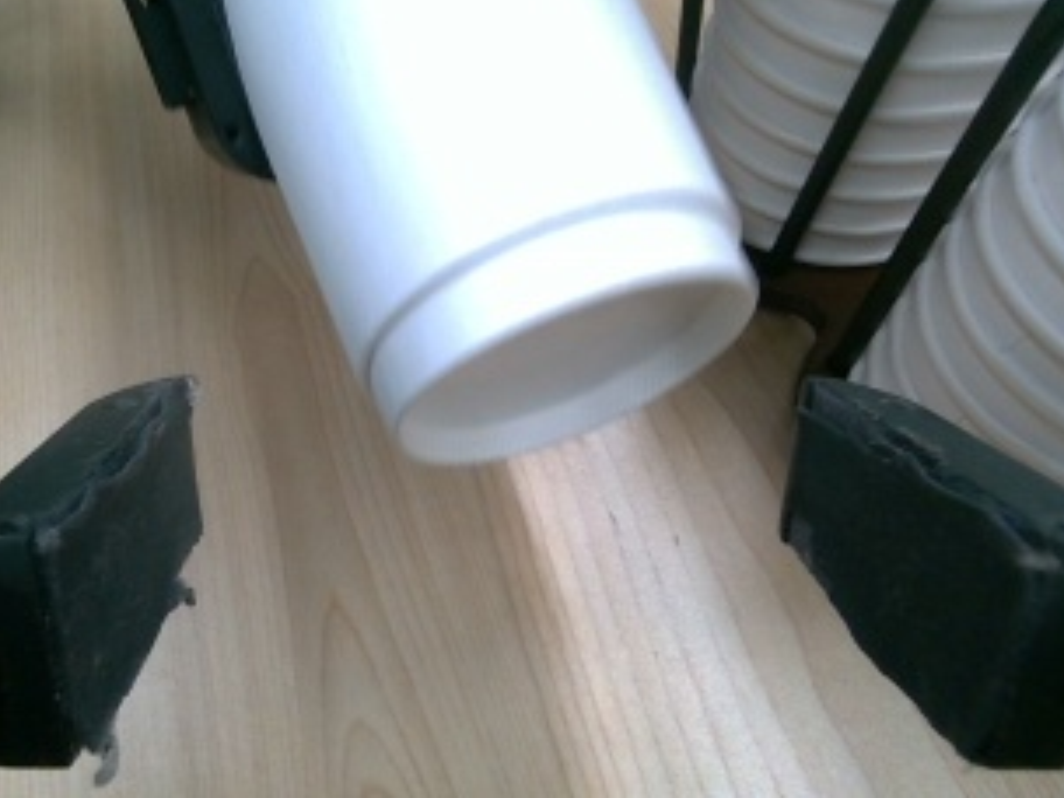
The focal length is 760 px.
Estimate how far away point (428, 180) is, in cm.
10.1
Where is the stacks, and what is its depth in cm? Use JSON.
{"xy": [981, 236], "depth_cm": 14.8}
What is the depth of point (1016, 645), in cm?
6.4
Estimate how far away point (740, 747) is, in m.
0.178
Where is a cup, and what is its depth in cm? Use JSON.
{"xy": [512, 204], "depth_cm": 9.7}
